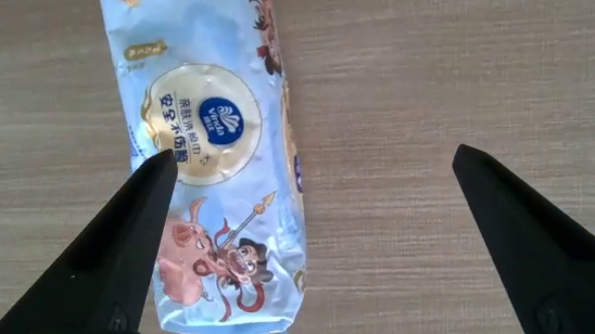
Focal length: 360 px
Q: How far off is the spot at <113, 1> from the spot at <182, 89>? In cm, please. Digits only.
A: 4.9
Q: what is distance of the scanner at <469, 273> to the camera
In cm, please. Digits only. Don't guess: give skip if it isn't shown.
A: skip
